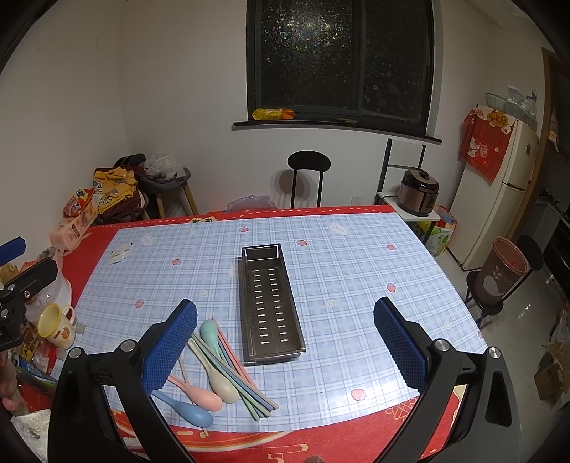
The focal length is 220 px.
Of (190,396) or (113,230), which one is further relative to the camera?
(113,230)

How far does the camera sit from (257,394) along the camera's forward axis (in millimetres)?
290

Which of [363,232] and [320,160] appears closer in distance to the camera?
[363,232]

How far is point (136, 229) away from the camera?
659 millimetres

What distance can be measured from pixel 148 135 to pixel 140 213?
1.925 ft

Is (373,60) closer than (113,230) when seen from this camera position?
No

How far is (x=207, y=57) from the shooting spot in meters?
0.886

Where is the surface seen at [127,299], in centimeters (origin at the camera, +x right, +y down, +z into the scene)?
(-39.1, 15.6, 43.1)

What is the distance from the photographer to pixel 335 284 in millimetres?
494

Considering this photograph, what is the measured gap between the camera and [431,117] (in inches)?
49.95

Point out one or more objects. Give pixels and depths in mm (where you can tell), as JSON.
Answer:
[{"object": "beige spoon", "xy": [216, 379], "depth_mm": 302}, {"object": "perforated steel utensil tray", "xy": [271, 302], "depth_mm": 454}, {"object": "black stool", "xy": [309, 161], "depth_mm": 1188}, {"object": "yellow mug", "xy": [57, 325]}, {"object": "pink spoon", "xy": [200, 393], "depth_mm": 275}, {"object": "mint spoon", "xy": [209, 328], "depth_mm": 379}]

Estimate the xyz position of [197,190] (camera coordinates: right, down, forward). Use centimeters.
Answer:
(-58.1, -31.4, 138.3)

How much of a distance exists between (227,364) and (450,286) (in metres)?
0.576

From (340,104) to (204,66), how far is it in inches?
35.97

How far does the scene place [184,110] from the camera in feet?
3.478

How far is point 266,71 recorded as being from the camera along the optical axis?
1069 millimetres

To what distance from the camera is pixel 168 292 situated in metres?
0.460

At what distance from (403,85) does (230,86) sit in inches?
48.95
